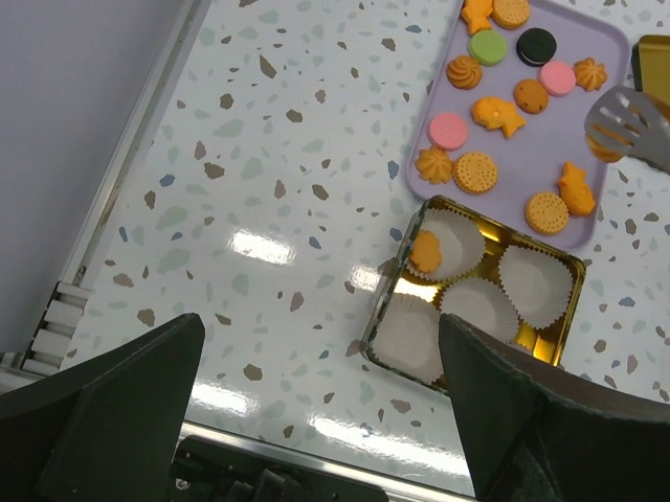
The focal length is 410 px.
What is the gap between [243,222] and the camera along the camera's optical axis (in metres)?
0.42

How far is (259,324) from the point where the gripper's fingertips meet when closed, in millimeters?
268

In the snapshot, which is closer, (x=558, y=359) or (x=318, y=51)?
(x=558, y=359)

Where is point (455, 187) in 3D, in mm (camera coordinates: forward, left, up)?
(448, -125, 73)

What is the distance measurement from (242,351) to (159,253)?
128 mm

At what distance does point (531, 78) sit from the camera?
48.1 cm

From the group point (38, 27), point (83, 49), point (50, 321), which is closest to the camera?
point (38, 27)

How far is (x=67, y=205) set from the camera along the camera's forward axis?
0.40 m

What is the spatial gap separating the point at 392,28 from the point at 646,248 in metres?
0.39

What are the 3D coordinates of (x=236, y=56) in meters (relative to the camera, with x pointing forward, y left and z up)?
(0.455, 0.119, 0.222)

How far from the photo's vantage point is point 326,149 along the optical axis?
0.45m

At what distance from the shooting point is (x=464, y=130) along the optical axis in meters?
0.46

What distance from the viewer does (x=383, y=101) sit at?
46.3cm

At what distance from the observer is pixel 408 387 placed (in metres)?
0.41

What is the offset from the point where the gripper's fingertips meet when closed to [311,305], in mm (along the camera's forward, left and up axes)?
(262, 22, -27)

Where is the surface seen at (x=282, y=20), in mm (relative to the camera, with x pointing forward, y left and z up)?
(470, 69, 272)

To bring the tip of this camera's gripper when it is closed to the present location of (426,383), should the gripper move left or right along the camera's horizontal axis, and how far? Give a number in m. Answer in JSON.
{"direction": "right", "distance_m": 0.082}

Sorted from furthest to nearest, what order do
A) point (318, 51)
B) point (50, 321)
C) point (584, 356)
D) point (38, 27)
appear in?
point (318, 51), point (584, 356), point (50, 321), point (38, 27)

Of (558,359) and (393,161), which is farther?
(393,161)

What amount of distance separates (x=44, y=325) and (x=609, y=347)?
1.919 ft

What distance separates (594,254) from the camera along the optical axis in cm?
45.4

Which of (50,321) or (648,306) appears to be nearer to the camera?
(50,321)

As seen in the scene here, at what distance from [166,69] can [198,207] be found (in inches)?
6.70

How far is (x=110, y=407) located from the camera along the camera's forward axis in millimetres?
87

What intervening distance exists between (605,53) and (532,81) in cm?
11.8

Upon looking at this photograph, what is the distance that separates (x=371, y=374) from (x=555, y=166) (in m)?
0.32

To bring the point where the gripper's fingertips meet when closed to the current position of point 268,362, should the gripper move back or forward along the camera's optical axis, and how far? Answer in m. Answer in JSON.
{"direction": "forward", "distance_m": 0.248}
